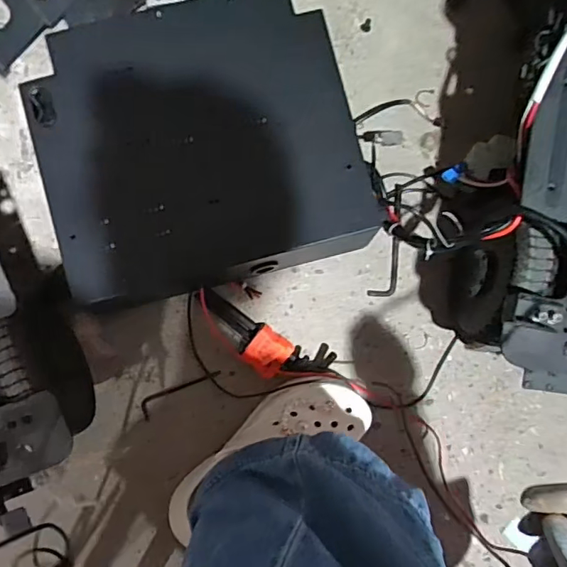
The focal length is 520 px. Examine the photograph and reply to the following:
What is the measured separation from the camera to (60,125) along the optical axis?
1.853 feet

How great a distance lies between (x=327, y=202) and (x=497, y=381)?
0.329 meters

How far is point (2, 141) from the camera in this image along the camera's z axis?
2.133 feet

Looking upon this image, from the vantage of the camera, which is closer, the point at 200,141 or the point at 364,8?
the point at 200,141

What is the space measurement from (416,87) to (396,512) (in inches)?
20.37

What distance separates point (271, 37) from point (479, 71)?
10.37 inches

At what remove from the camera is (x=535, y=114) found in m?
0.515

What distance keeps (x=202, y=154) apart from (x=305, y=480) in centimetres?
34.9

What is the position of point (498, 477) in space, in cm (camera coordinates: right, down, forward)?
(28.1, 25.8, 65.3)

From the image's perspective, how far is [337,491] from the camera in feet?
1.212

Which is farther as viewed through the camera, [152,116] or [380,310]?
[380,310]

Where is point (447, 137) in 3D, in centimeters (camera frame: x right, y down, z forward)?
(21.1, -18.1, 71.8)

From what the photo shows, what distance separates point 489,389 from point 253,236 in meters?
0.365

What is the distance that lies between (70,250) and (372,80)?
16.43 inches

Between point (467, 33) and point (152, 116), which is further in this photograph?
point (467, 33)

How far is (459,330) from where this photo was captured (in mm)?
612

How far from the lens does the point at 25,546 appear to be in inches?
22.76

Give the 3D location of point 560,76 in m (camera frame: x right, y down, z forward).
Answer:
(0.250, -0.181, 0.514)

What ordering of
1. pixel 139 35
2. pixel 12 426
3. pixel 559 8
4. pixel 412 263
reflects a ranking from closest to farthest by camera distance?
pixel 12 426, pixel 559 8, pixel 139 35, pixel 412 263

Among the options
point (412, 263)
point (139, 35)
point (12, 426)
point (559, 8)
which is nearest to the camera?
point (12, 426)

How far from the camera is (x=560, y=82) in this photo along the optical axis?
513 millimetres

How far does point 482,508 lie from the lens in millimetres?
646

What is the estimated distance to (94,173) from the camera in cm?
55.5
